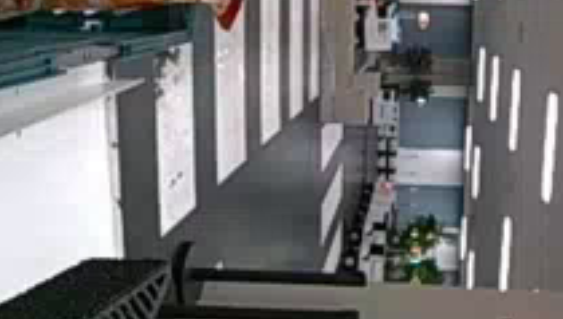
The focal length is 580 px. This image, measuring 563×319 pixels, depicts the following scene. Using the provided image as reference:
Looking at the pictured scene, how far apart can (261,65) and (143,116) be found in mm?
1787

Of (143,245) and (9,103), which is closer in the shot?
(9,103)

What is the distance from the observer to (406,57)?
39.145ft

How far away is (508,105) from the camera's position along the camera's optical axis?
343.92 inches

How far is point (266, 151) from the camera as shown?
4500mm

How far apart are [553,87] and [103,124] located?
6.342 m

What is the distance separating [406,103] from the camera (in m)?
12.132

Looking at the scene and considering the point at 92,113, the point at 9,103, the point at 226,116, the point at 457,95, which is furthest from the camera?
the point at 457,95

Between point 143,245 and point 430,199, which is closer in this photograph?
point 143,245

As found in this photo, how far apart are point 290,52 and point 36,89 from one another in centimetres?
459.5

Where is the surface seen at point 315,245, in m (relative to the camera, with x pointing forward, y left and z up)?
(6.965, -0.421, -0.986)

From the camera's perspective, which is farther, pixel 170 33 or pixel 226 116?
pixel 226 116

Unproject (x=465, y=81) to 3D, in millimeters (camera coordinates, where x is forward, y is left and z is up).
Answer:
(11734, -3859, 1622)

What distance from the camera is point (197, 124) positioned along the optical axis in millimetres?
3084

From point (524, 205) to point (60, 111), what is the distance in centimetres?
761.3

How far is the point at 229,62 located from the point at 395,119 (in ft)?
29.670

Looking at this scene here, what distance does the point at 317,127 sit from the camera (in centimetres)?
671.3

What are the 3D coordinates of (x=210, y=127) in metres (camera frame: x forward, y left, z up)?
(3.258, 0.365, 0.182)

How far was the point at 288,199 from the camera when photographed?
5.324 meters

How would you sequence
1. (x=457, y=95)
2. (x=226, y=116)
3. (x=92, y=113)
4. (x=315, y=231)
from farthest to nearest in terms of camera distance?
(x=457, y=95) → (x=315, y=231) → (x=226, y=116) → (x=92, y=113)

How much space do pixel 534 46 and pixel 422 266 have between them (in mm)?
5078

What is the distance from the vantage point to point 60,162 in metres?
0.626

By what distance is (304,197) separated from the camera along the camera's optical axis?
6103mm
